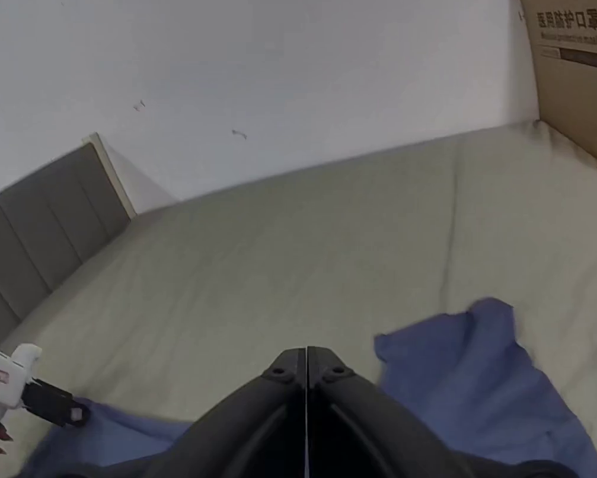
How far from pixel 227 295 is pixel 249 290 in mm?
41

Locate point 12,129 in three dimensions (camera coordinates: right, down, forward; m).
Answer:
(-1.465, -0.522, 1.241)

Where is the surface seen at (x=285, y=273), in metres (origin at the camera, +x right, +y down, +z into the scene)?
(-0.022, 0.058, 0.562)

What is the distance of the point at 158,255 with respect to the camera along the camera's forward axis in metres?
0.819

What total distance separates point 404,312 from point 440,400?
136 mm

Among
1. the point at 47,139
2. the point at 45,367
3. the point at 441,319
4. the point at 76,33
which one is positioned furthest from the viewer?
the point at 47,139

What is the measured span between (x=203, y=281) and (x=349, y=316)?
321 millimetres

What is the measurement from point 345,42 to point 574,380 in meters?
0.919

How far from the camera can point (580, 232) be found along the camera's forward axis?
37.8 centimetres

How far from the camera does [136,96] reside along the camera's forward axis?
1.038 metres

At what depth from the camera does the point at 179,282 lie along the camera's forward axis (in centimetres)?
65.2

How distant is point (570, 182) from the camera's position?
485 mm

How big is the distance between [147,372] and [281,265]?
0.285 meters

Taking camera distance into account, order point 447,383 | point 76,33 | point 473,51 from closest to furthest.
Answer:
1. point 447,383
2. point 473,51
3. point 76,33

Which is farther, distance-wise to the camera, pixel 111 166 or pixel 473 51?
pixel 111 166

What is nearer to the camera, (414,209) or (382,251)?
(382,251)

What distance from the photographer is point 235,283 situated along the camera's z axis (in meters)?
0.584

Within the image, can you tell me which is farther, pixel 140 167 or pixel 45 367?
pixel 140 167

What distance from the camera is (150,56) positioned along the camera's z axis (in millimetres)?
950

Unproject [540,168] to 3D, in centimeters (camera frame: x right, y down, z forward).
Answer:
(49.7, -13.5, 56.2)

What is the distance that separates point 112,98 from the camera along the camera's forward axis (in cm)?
106.1

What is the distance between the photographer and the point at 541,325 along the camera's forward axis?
29.8 centimetres

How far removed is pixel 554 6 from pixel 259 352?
0.917m
